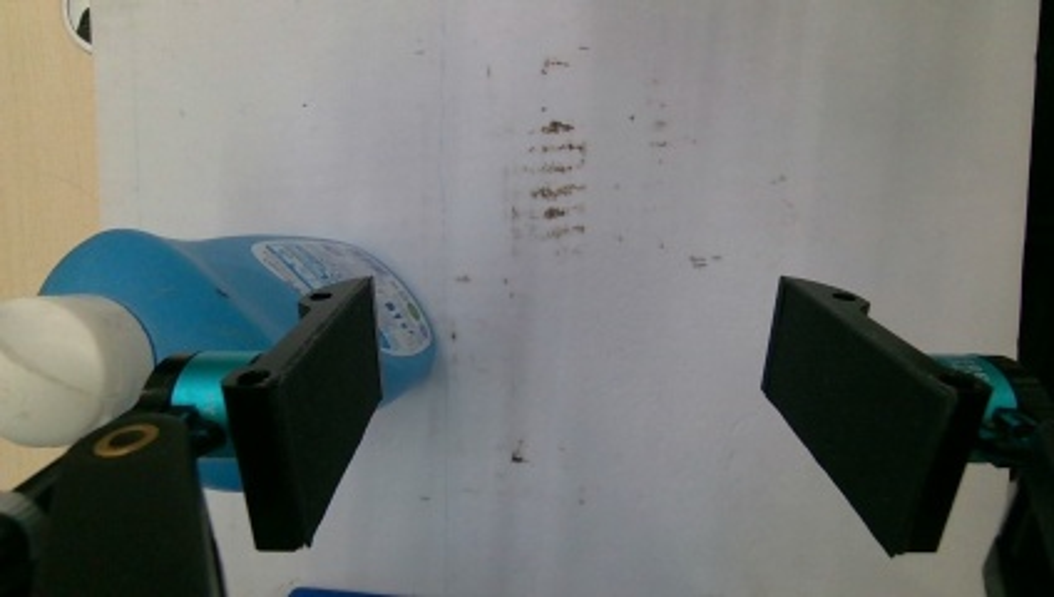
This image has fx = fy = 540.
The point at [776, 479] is 0 millimeters above the table.
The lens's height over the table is 294 millimeters.
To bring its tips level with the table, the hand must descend 180 millimeters.
